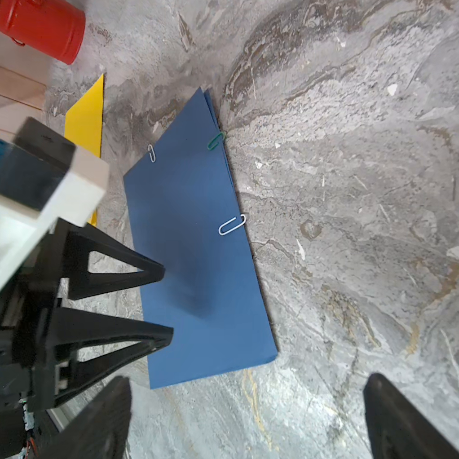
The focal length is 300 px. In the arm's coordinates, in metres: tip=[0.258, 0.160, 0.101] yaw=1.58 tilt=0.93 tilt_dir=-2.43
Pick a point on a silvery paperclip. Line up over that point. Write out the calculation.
Silvery paperclip: pixel (233, 226)
Where the gripper would land: (362, 349)
Gap right in the image ≈ -0.095 m
Gap up in the image ≈ 0.073 m
Image right, in the arm's axes = (cos(yaw), sin(yaw)) = (cos(1.58), sin(1.58)) = (-0.009, 1.000)
Image up, in the arm's axes = (-sin(yaw), cos(yaw)) = (-1.000, -0.009)
Move = gap right · image right + gap up · image up = -0.095 · (-0.009, 1.000) + 0.073 · (-1.000, -0.009) = (-0.072, -0.096) m
Goal = tip + move = (0.258, 0.160) + (-0.072, -0.096) = (0.186, 0.064) m
Distance to move = √((-0.072)² + (-0.096)²) = 0.120 m
Lined up to begin with (within 0.02 m)? 0.120 ≥ 0.02, so no
